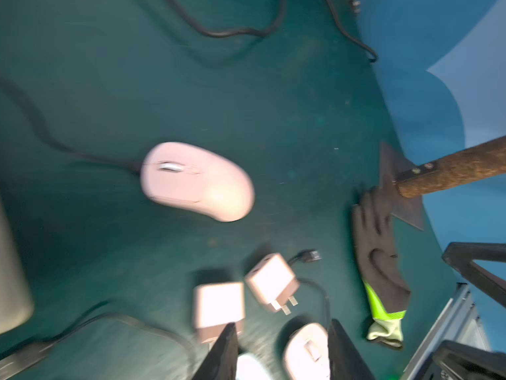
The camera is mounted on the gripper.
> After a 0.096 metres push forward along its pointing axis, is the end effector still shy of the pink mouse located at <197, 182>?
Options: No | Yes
Yes
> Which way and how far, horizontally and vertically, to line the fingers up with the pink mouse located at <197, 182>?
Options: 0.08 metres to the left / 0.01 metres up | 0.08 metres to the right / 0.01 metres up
0.08 metres to the left / 0.01 metres up
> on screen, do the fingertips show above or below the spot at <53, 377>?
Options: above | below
above
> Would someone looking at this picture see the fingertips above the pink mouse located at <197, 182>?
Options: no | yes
no
